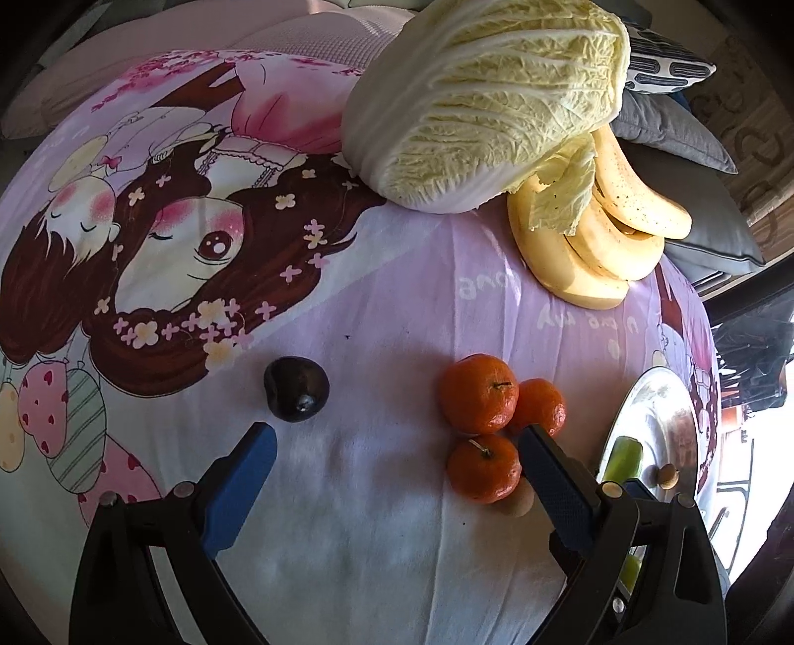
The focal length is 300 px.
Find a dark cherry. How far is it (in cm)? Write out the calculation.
Location: (296, 384)
Opposite edges: (290, 356), (304, 420)
Apparent span = sqrt((304 - 290)^2 + (420 - 356)^2) = 66 px
Physical span: about 2.8 cm
Distance = focal length * physical span / apparent span = 300 * 2.8 / 66 = 12.7 cm
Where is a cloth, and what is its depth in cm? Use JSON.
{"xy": [158, 272], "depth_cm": 13.0}
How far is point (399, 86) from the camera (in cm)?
9.9
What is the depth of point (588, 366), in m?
0.20
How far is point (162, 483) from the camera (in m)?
0.10
